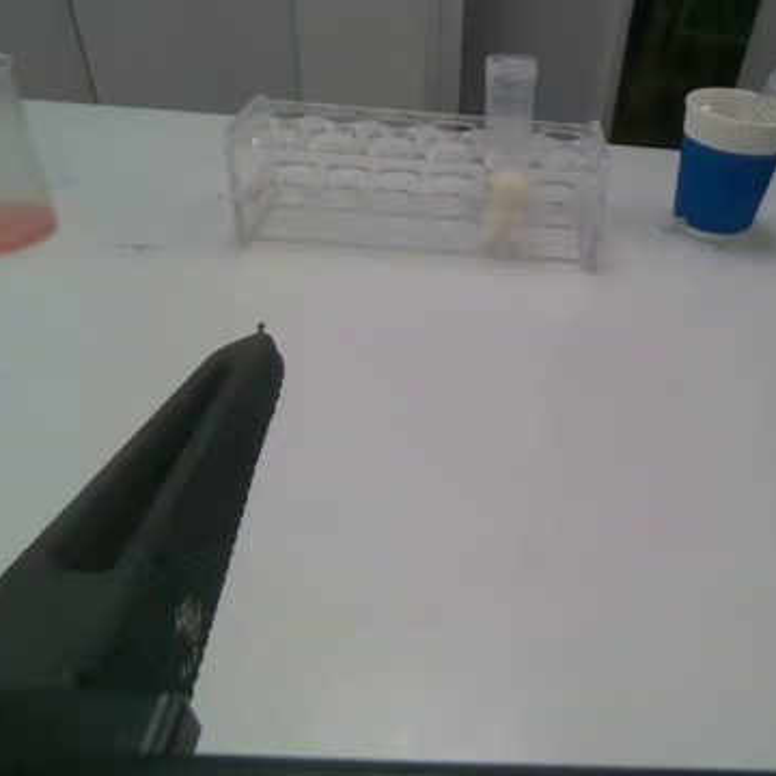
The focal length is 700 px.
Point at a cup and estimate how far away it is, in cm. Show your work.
Location: (731, 147)
Edges: (688, 230), (751, 90)
Apparent span = √((751 - 688)² + (230 - 90)²) = 154 px
Physical span ≈ 10.5 cm
Depth = focal length × physical span / apparent span = 700 × 10.5 / 154 = 47.7 cm
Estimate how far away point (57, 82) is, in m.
1.301
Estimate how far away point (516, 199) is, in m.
0.443
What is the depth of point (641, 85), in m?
2.627
